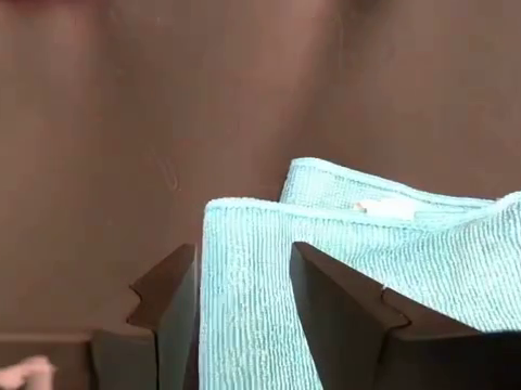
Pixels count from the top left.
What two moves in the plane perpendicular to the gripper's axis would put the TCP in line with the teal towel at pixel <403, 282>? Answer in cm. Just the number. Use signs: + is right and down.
(7.1, 3.0)
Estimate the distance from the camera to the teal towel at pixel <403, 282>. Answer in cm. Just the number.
14.8
